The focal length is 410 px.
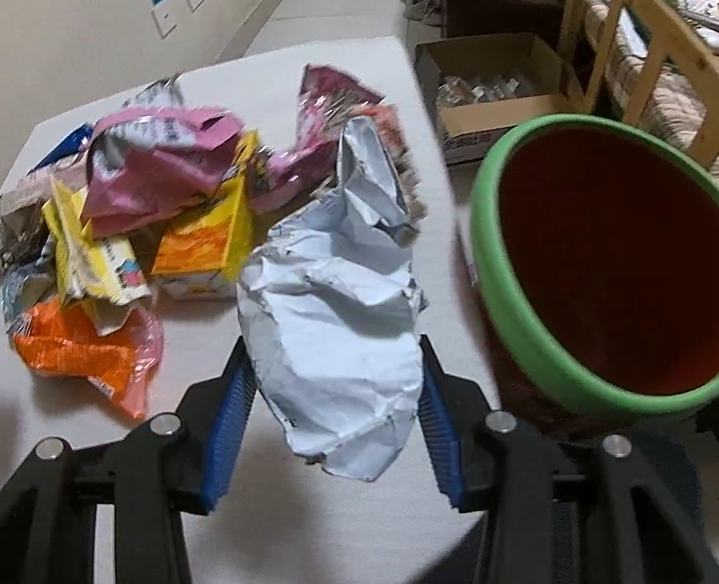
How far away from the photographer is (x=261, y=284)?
0.100 meters

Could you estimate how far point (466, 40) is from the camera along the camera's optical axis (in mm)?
717

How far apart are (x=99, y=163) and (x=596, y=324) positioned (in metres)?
0.498

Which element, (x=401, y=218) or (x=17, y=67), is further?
(x=17, y=67)

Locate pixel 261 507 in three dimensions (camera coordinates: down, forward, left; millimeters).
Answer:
(126, 205, 53)

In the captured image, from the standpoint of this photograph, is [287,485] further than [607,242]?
No

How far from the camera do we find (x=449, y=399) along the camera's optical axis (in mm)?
91

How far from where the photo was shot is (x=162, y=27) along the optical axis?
80.7 centimetres

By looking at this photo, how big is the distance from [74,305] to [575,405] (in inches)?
12.48

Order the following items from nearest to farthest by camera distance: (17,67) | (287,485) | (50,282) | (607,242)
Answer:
(287,485) < (50,282) < (607,242) < (17,67)

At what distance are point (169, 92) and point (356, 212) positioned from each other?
0.712 feet

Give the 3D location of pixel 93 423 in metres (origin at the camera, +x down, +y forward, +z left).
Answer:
(0.100, 0.232, 0.184)

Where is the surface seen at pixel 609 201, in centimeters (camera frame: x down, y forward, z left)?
(-7.9, 33.1, -24.3)

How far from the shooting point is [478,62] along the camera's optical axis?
30.17 inches

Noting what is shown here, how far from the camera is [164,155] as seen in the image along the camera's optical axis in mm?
215

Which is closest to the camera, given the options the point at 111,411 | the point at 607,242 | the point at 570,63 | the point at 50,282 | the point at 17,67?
the point at 111,411

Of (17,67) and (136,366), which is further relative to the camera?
(17,67)

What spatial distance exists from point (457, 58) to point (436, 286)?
0.715 m

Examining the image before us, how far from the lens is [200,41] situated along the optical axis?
99.0cm

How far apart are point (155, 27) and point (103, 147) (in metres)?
0.894

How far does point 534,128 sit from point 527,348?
0.559ft

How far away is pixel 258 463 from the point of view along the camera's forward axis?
21.8 centimetres

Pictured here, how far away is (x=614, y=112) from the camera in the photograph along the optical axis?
52.1 cm
